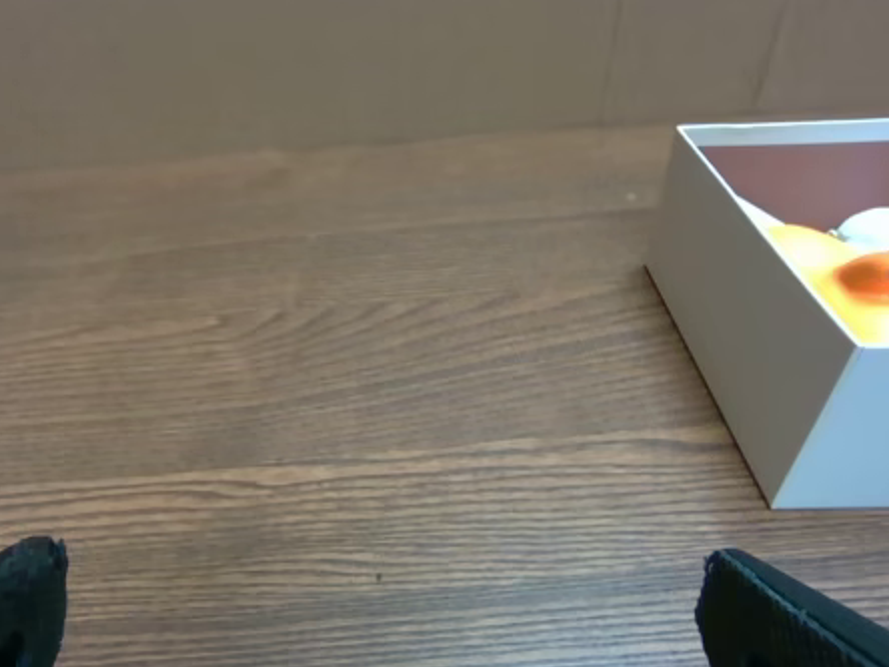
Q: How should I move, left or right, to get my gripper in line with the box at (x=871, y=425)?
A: Right
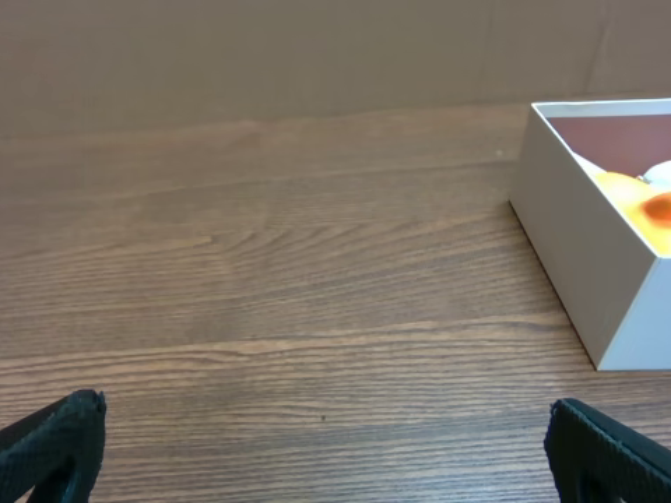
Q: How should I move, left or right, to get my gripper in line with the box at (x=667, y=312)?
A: Right
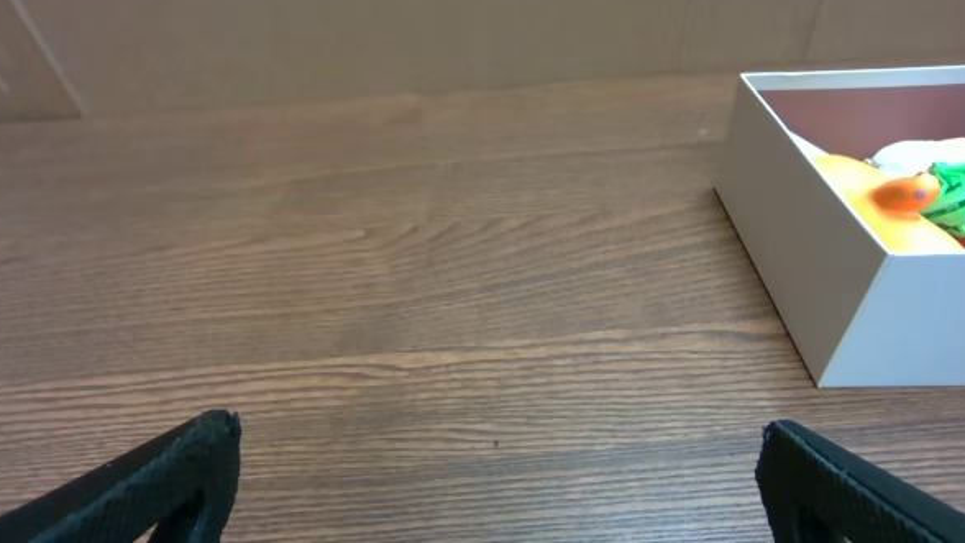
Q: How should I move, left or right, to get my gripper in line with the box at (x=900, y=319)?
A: Right
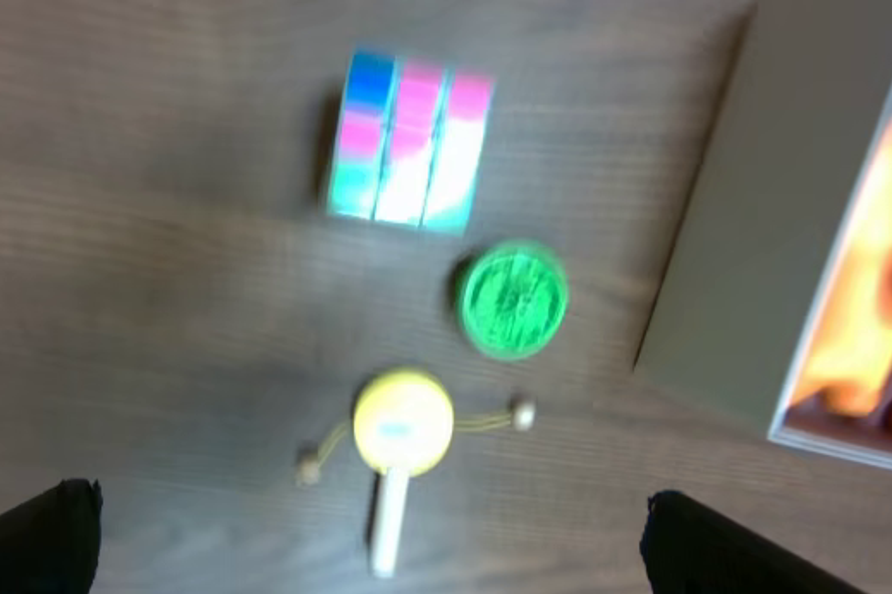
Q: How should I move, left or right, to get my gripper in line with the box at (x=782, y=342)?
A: Right
